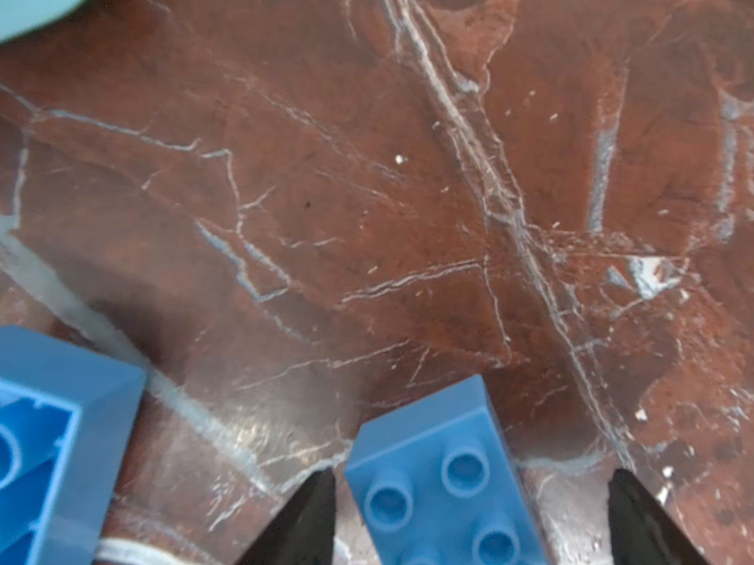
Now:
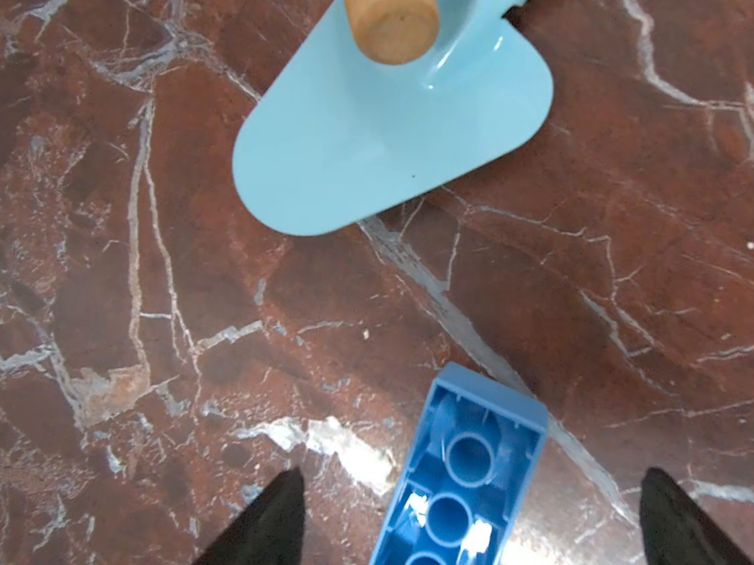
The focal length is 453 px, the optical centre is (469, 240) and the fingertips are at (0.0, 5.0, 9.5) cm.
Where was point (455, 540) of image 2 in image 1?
out of view
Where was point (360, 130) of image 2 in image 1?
out of view
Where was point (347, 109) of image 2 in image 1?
out of view
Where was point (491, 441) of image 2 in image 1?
[13, 428]
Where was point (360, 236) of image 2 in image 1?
out of view
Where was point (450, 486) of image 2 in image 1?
out of view
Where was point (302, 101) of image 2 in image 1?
out of view
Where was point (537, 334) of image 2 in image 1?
[144, 280]
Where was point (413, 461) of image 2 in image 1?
out of view
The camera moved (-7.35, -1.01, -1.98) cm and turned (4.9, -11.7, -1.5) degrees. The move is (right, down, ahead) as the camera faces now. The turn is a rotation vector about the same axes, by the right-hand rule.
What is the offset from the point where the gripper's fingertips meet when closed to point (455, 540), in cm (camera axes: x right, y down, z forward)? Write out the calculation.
Match in image 1: out of view, so can't triangulate
Depth by eye ≈ 11.8 cm
Right of the camera ≈ -0.3 cm
Down from the camera ≈ 7.3 cm
Offset = (right, down, depth) - fingertips = (-0.3, 7.3, 11.8) - (0.0, 5.0, 9.5) = (-0.3, 2.3, 2.3) cm
Would the fingertips close on that exact spot? no
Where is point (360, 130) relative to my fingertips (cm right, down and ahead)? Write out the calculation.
Match in image 1: out of view, so can't triangulate
Depth by eye ≈ 12.8 cm
Right of the camera ≈ -3.1 cm
Down from the camera ≈ -2.9 cm
Offset = (right, down, depth) - fingertips = (-3.1, -2.9, 12.8) - (0.0, 5.0, 9.5) = (-3.1, -7.9, 3.3) cm
Would the fingertips close on that exact spot? no
